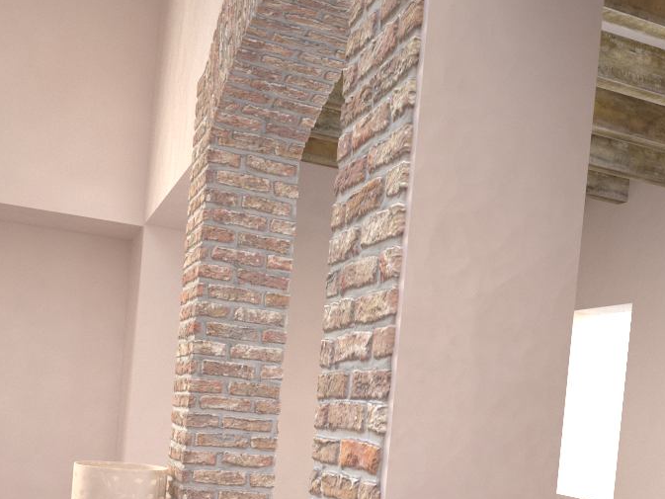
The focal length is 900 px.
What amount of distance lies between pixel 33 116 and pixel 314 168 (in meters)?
1.80

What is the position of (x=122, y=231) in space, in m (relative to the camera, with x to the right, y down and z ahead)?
(-1.42, -0.09, 6.43)

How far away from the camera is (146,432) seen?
5.87 metres

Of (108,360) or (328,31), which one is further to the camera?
(108,360)

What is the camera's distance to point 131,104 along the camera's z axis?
624 centimetres

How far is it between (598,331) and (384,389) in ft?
28.1

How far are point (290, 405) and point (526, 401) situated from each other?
4.62 metres

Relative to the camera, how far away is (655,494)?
5.10 metres

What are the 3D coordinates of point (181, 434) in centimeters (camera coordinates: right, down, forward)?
(-65, 78, 383)

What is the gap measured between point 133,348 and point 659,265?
11.1 feet

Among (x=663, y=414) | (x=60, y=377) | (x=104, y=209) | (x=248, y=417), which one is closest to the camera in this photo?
(x=248, y=417)

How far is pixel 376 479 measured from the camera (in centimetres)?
169

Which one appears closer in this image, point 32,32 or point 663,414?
point 663,414

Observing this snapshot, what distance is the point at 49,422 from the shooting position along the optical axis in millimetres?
6414

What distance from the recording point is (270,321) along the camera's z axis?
392cm

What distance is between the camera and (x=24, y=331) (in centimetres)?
646

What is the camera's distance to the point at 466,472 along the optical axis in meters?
1.71

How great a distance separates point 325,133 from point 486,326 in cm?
369

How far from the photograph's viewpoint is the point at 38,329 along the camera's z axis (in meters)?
6.49

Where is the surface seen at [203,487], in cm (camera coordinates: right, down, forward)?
(-55, 99, 373)

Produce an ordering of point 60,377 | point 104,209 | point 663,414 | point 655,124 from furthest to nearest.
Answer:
point 60,377
point 104,209
point 663,414
point 655,124

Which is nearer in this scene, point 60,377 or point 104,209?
point 104,209

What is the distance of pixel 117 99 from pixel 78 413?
214 centimetres
